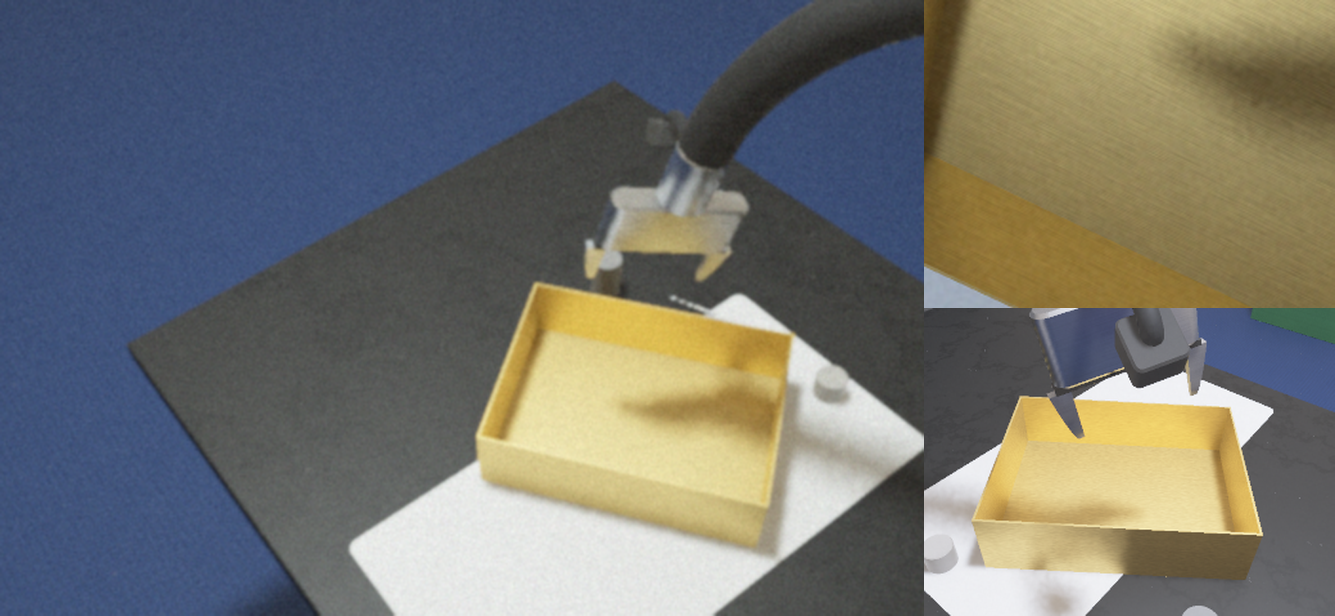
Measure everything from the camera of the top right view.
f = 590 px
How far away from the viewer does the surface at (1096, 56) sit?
About 29.8 cm.
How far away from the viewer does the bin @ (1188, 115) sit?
About 30.1 cm.
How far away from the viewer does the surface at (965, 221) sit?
About 32.7 cm.
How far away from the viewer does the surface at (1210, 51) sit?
About 28.2 cm.
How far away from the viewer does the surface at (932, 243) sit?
About 30.7 cm.
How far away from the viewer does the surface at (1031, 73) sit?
About 31.3 cm.
